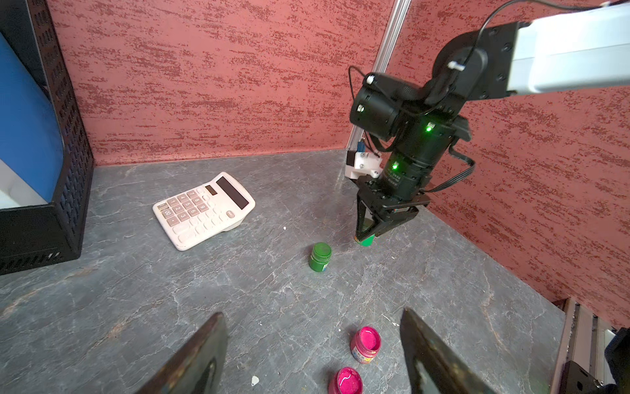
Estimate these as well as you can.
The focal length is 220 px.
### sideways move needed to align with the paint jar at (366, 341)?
Should be 7 cm right.

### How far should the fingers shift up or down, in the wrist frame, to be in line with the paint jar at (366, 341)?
20 cm down relative to the gripper axis.

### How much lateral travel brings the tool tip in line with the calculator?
For the calculator: 19 cm left.

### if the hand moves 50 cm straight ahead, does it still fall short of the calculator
No

